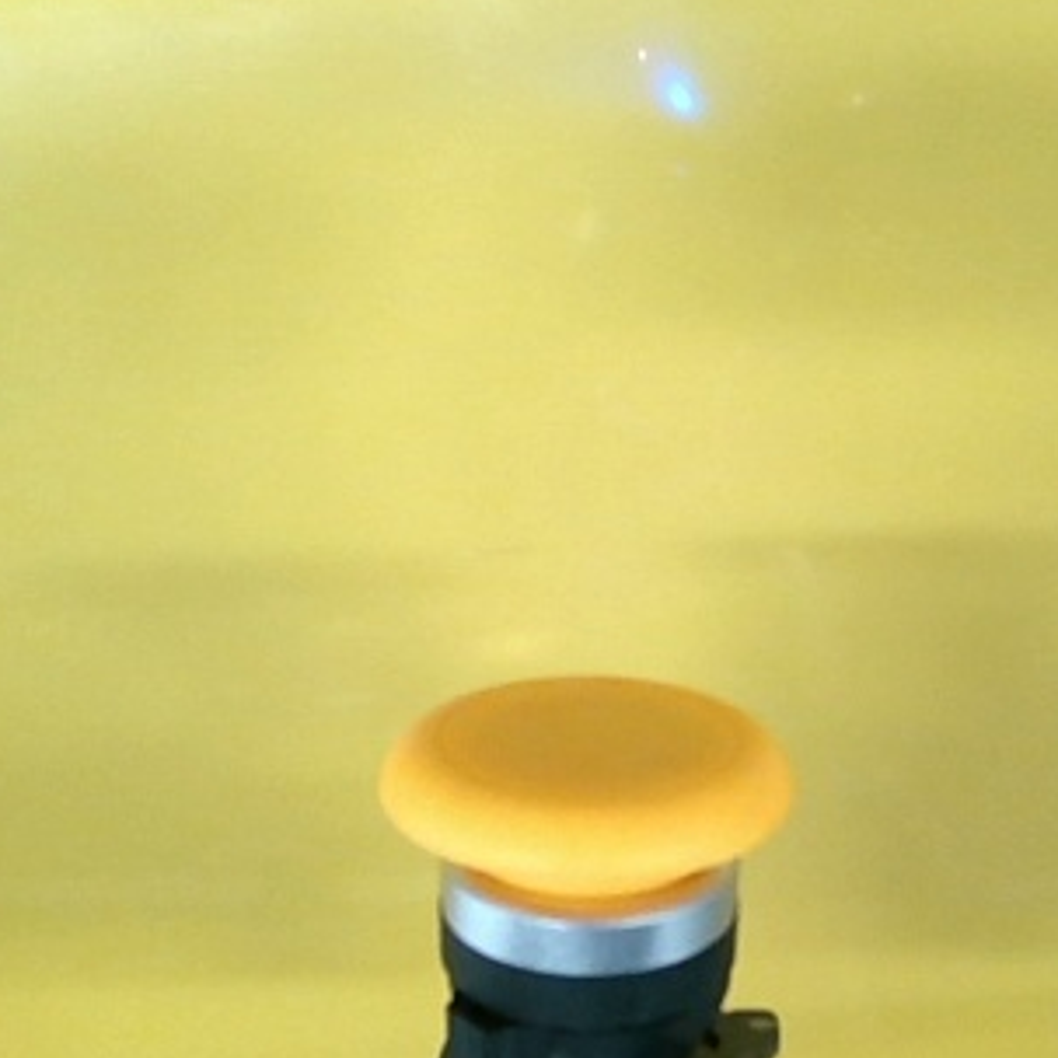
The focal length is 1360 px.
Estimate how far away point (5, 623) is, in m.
0.23
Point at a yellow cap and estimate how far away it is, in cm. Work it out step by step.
Pixel: (574, 787)
Endpoints: (382, 790), (790, 790)
Apparent span = 790 - 382 = 408 px
True span ~ 3.8 cm
Depth = focal length * true span / apparent span = 1360 * 3.8 / 408 = 12.7 cm
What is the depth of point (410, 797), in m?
0.13
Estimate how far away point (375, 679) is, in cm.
22.9
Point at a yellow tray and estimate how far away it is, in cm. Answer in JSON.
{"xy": [1045, 322], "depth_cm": 20.2}
